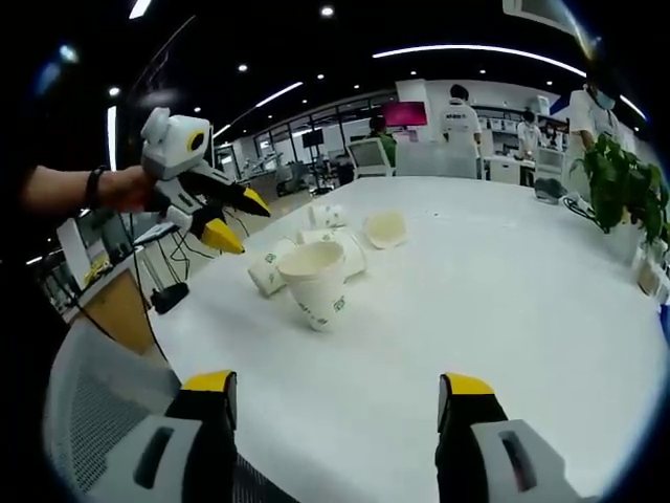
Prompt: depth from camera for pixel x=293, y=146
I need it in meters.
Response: 4.935

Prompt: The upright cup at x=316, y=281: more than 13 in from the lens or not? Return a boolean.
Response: False

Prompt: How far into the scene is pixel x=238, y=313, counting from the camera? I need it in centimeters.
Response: 32.7

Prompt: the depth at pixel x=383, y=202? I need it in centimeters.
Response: 69.3

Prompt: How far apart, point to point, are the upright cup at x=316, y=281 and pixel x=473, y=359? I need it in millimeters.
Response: 183

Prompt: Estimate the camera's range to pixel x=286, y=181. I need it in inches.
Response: 190.1

